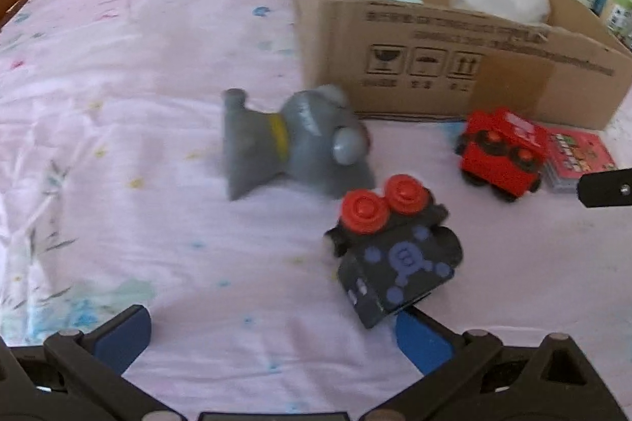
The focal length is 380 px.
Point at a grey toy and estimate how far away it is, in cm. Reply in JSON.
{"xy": [293, 137], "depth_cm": 16.0}
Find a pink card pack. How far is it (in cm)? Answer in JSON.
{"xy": [578, 157], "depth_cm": 19.1}
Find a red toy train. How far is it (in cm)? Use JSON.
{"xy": [501, 152], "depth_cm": 16.7}
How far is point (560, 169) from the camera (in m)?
0.183
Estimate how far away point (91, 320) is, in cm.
14.6
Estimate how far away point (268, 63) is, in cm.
24.1
